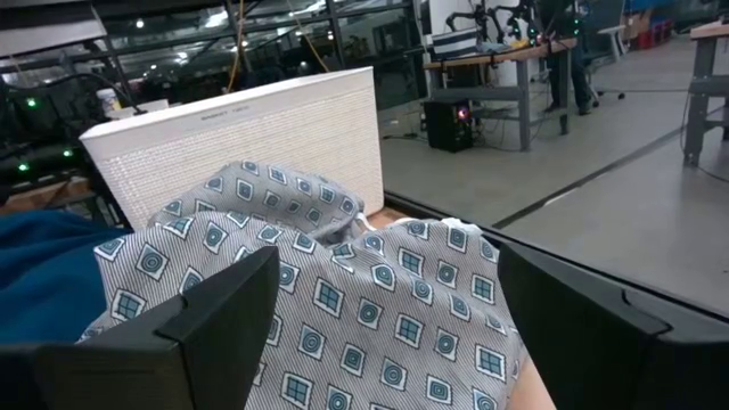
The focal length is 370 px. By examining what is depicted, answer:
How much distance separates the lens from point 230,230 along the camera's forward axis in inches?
9.53

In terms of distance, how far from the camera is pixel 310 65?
4.44 meters

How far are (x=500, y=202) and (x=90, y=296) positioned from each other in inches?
96.17

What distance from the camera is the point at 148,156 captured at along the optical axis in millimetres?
389

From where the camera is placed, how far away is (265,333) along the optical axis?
0.10 meters

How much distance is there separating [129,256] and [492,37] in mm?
3902

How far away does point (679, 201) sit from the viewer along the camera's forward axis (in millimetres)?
2088

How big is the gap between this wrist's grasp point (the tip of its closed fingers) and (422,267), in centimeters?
15.7

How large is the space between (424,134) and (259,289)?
454.7 cm

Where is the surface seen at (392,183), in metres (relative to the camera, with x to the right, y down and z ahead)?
(0.248, -0.185, 3.227)

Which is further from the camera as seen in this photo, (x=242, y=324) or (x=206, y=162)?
(x=206, y=162)

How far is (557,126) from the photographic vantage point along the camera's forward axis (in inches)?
147.40

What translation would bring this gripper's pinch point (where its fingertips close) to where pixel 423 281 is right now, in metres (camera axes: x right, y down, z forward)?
(0.028, 0.032, 0.134)

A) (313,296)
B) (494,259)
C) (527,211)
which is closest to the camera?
(313,296)

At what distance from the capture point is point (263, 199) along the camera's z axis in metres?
0.35

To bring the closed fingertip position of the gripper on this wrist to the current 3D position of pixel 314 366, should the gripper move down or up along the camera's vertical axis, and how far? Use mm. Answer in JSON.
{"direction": "down", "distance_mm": 79}

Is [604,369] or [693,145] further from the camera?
[693,145]

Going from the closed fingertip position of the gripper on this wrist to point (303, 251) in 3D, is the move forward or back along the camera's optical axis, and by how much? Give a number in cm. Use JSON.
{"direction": "forward", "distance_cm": 12.3}

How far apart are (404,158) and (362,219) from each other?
3.48 metres

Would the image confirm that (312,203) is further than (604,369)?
Yes

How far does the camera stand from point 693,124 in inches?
92.63

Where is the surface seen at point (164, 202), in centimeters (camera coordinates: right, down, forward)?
(-22.3, -0.3, 41.3)

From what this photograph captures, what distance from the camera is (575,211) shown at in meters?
2.22

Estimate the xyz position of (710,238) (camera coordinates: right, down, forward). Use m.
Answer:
(1.650, 0.159, 1.745)

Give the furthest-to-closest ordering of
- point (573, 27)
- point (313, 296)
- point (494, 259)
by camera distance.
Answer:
1. point (573, 27)
2. point (494, 259)
3. point (313, 296)

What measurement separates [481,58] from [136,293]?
341.5 cm
